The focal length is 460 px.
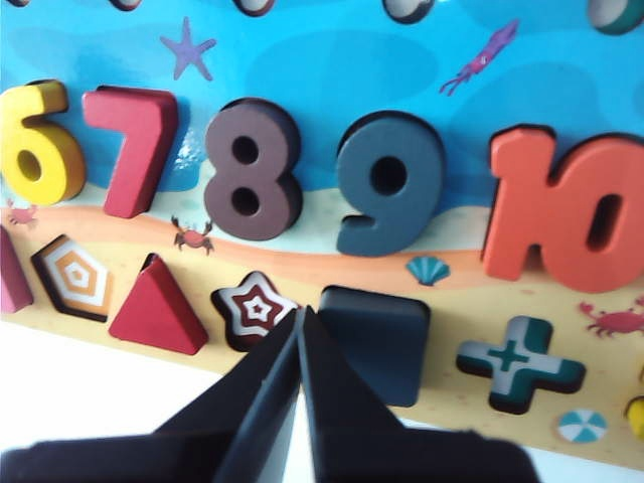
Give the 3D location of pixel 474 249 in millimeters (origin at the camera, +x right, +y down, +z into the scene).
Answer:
(40, 3, 124)

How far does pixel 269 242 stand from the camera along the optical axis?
0.460ft

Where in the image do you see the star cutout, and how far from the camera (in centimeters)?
(256, 308), 15.7 centimeters

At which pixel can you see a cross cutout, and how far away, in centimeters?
(518, 365), 13.9 centimeters

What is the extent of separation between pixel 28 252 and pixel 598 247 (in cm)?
18.6

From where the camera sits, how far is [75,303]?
0.588ft

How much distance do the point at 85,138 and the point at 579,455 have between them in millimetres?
182

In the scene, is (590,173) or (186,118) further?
(186,118)

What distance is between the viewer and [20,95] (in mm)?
135

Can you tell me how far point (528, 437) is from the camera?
14.4 centimetres

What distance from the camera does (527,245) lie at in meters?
0.113

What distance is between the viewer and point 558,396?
0.136m

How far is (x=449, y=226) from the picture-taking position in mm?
124

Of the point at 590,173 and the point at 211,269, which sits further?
the point at 211,269

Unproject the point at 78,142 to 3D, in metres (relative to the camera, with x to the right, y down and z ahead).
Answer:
(-0.078, -0.030, 0.144)

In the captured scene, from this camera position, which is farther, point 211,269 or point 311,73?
point 211,269

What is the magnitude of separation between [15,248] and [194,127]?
94mm

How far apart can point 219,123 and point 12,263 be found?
0.109 meters

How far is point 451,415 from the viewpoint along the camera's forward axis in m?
0.148
